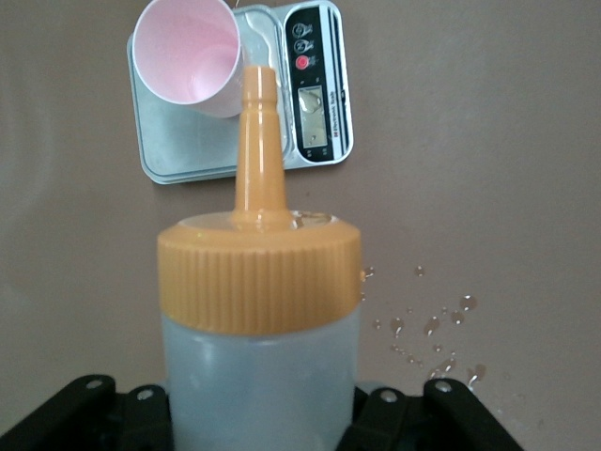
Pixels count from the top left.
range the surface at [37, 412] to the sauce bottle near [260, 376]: 6.1 cm
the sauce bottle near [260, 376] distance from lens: 7.4 cm
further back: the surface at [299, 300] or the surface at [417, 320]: The surface at [417, 320]
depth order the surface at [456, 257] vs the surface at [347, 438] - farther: The surface at [456, 257]
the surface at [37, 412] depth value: 8.9 cm
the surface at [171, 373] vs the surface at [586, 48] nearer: The surface at [171, 373]
